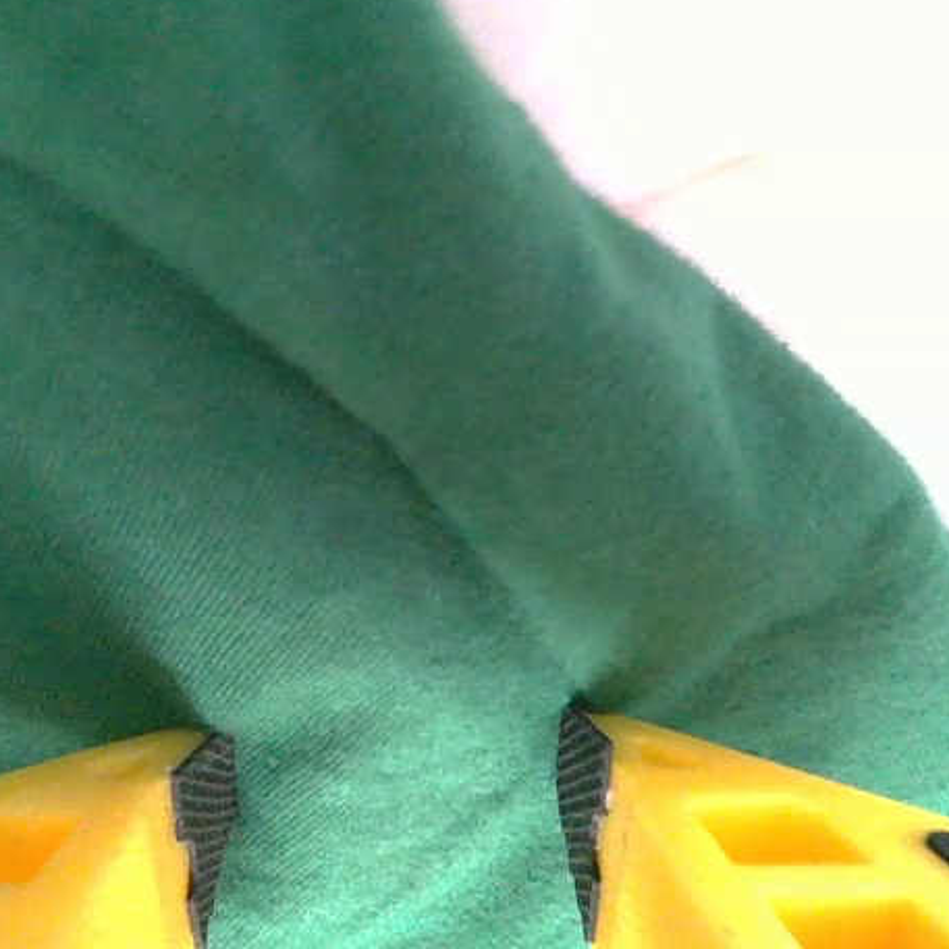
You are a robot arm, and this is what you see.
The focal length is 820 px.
In which direction and by how much should the end effector translate sideways to align with the green cloth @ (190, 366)? I need it in centimeters. A rough figure will do. Leave out the unit. Use signs: + is left.
2

how far is the green cloth off the gripper line vertically in the hand cam
I need it in centimeters. A rough figure will do. Leave out the unit. Positive means down.
-5

What is the depth value of the green cloth? I need it in centimeters. A rough figure will do. Leave out the unit.
8

